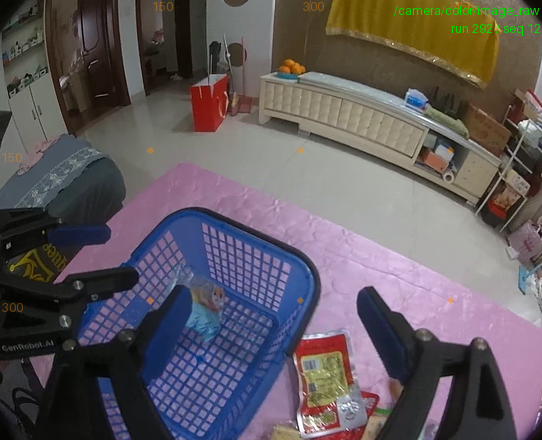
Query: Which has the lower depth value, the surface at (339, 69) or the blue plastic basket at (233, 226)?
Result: the blue plastic basket at (233, 226)
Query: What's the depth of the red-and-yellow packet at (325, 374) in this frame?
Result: approx. 22.4 cm
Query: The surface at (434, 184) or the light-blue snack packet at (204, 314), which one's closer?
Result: the light-blue snack packet at (204, 314)
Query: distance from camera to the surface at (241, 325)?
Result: approx. 27.0 cm
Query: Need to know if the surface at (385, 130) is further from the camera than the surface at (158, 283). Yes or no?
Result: yes
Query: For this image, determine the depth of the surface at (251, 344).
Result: approx. 25.3 cm
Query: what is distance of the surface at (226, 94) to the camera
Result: approx. 148.0 cm
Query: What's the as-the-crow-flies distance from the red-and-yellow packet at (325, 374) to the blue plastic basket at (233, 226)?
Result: approx. 20.8 cm
